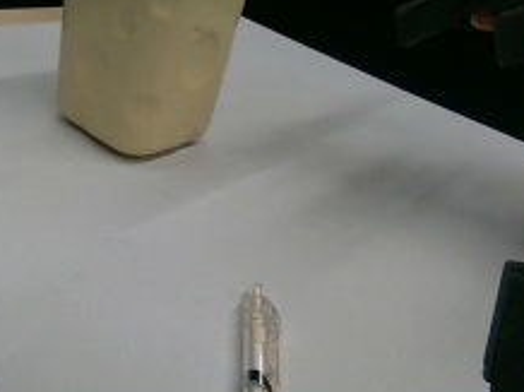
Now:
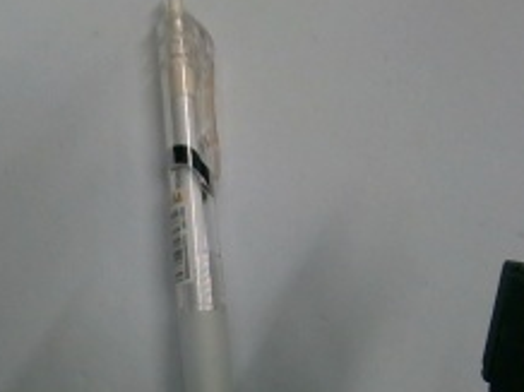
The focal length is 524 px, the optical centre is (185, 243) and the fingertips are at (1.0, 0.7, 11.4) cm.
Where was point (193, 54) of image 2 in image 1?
[267, 319]
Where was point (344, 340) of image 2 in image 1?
out of view
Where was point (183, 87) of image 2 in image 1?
[259, 337]
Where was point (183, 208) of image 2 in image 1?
out of view
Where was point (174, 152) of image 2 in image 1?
[249, 374]
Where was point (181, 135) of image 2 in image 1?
[255, 365]
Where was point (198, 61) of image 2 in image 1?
[269, 325]
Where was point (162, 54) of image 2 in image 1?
[246, 317]
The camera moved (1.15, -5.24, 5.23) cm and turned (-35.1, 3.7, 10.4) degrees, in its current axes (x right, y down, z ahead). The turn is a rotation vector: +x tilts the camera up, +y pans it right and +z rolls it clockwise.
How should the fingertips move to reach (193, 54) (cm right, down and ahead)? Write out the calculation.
Same point in image 1: (267, 319)
Lens distortion: small
With the camera's turn undone = (267, 319) rotated by (35.1, -3.7, -10.4) degrees = (221, -35)
Parallax in y = -35 − 54 = -89 px
Pixels from centre = -35 − 243 = -278 px
Depth = (focal length × move down − pixels from centre × move ahead) / parallax = (524 × (-5.24) − (-278) × 5.23) / (-89) = (-2745.76 − (-1453.94)) / (-89) = -1291.82 / (-89) = 14.5 cm
Right of the camera = (x − centre x) × depth / focal length = (193 − 185) × 14.5 / 524 = 0.2 cm
Down from the camera = (y − centre y) × depth / focal length = (54 − 243) × 14.5 / 524 = -5.2 cm
Offset = (right, down, depth) − fingertips = (0.2, -5.2, 14.5) − (1.0, 0.7, 11.4) = (-0.8, -5.9, 3.1) cm
Between the fingers? no
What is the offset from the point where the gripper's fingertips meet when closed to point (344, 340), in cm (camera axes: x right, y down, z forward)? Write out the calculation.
Same point in image 1: out of view, so can't triangulate
Depth by eye ≈ 13.7 cm
Right of the camera = (x − centre x) × depth / focal length = (344 − 185) × 13.7 / 524 = 4.2 cm
Down from the camera = (y − centre y) × depth / focal length = (340 − 243) × 13.7 / 524 = 2.5 cm
Offset = (right, down, depth) − fingertips = (4.2, 2.5, 13.7) − (1.0, 0.7, 11.4) = (3.2, 1.8, 2.3) cm
Between the fingers? no
